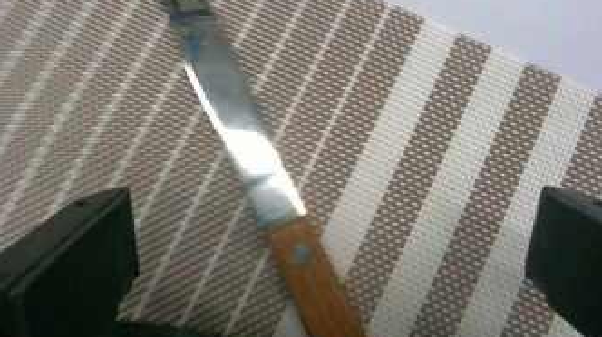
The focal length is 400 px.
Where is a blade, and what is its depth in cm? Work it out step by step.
Pixel: (209, 60)
Endpoints: (200, 99), (245, 79)
Apparent size = sqrt((245 - 200)^2 + (99 - 79)^2) = 49 px
True size ≈ 1.5 cm
Depth = focal length * true size / apparent size = 400 * 1.5 / 49 = 12.2 cm
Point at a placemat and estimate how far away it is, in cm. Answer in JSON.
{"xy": [428, 129], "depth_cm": 11.8}
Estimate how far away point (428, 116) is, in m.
0.119
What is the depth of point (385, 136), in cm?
11.8
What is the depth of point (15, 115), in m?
0.124
